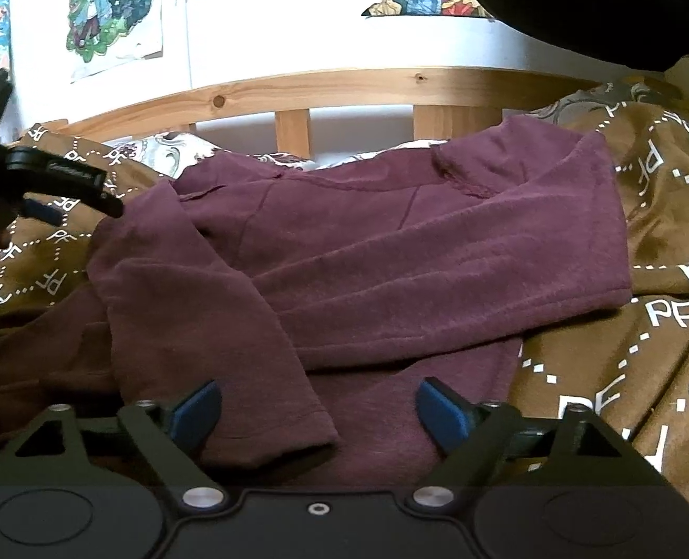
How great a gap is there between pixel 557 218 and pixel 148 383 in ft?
0.81

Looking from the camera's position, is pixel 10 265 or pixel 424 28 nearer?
pixel 10 265

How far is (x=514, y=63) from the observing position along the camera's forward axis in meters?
0.48

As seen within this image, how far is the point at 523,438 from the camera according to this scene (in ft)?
0.27

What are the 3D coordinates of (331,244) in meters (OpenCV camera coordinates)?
(-0.009, -0.025, 0.285)

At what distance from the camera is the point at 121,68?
0.58 meters

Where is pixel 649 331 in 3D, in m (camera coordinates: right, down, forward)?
(0.143, 0.023, 0.141)

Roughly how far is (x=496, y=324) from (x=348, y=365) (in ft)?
0.24

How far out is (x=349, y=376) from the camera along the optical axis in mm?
180

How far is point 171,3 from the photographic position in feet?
1.70

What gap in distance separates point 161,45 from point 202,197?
0.42 m

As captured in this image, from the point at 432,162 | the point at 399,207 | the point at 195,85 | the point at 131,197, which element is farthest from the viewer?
the point at 195,85

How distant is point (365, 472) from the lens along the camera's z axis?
0.13 m

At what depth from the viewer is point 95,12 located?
532 millimetres

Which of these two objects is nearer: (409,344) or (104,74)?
(409,344)

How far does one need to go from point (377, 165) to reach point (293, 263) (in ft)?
0.56

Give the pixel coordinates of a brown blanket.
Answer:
[672,327]

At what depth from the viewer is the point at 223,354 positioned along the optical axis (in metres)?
0.18
